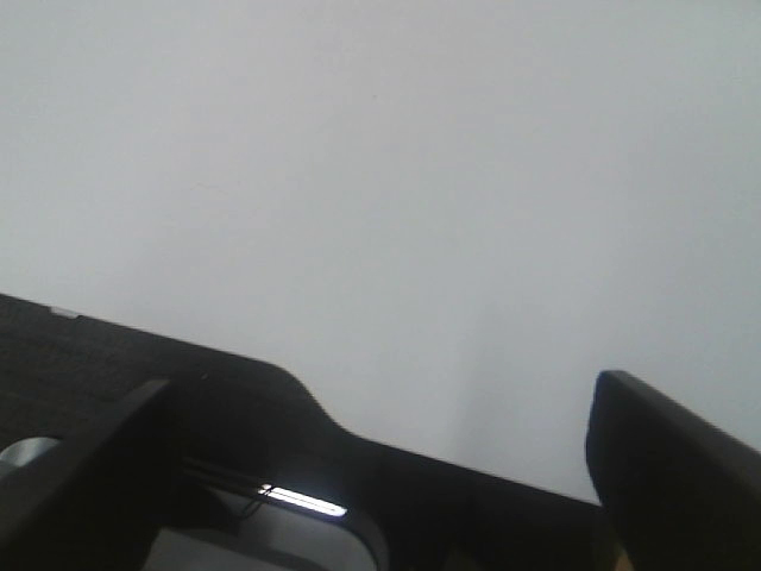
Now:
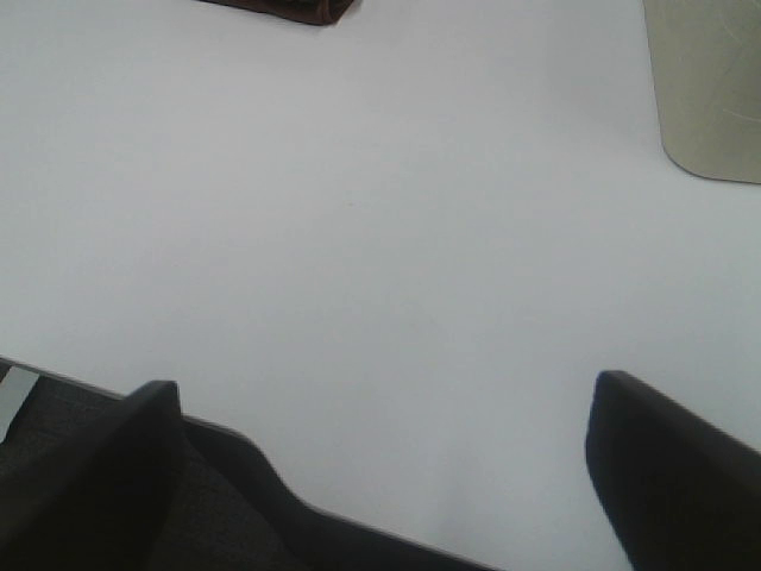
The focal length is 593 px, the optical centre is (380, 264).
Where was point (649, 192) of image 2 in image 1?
[758, 37]
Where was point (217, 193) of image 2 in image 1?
[230, 90]
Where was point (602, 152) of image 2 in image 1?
out of view
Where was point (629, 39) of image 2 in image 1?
out of view
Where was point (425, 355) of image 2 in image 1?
[479, 269]
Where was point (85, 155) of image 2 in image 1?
[78, 55]
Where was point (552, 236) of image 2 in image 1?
[630, 109]
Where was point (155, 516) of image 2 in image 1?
on the gripper
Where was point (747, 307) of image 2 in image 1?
out of view
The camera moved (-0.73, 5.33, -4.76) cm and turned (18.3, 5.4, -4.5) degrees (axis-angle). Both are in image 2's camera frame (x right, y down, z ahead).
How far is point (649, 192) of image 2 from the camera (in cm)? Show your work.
In image 1: (758, 37)
Lens distortion: small
With the camera's turn undone = (758, 37) rotated by (-18.3, -5.4, 4.5) degrees = (673, 267)
Parallax in y = 267 - 192 = 75 px
Pixels from centre = 267 - 264 = 3 px
Depth = (focal length × move down - pixels from centre × move ahead) / parallax = (593 × 5.33 - 3 × (-4.76)) / 75 = (3160.69 - (-14.28)) / 75 = 3174.97 / 75 = 42.3 cm
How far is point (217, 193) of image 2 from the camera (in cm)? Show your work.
In image 1: (230, 90)
Lens distortion: small
With the camera's turn undone = (230, 90) rotated by (-18.3, -5.4, 4.5) degrees = (183, 269)
Parallax in y = 269 - 193 = 76 px
Pixels from centre = 269 - 264 = 5 px
Depth = (focal length × move down - pixels from centre × move ahead) / parallax = (593 × 5.33 - 5 × (-4.76)) / 76 = (3160.69 - (-23.8)) / 76 = 3184.49 / 76 = 41.9 cm
